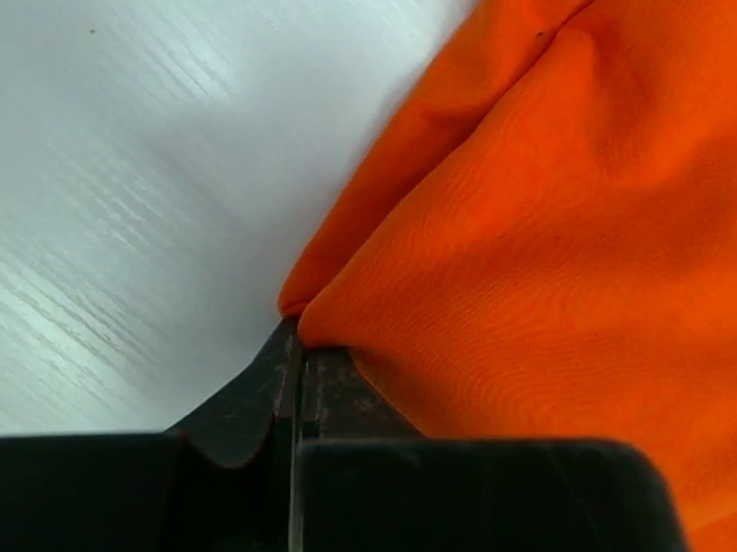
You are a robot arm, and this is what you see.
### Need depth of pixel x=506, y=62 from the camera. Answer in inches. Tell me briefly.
In this image, the depth of pixel x=506, y=62 is roughly 5.5in.

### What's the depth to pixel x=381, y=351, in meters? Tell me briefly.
The z-distance from the camera to pixel x=381, y=351 is 0.130m.

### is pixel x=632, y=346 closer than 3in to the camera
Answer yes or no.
No

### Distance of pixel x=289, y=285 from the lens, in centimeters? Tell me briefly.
Relative to the camera, pixel x=289, y=285 sits at a depth of 14.5cm.

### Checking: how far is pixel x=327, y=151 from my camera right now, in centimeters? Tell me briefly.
The distance between the lens and pixel x=327, y=151 is 14.2cm.

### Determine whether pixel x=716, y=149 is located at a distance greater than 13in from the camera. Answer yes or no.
No

